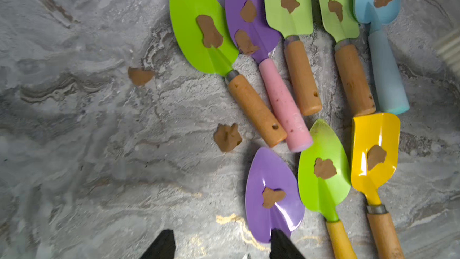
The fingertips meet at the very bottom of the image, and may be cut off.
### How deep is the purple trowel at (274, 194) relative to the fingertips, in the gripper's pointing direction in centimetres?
9.4 cm

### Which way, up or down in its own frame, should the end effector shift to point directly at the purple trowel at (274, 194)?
down

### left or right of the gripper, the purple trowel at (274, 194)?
right

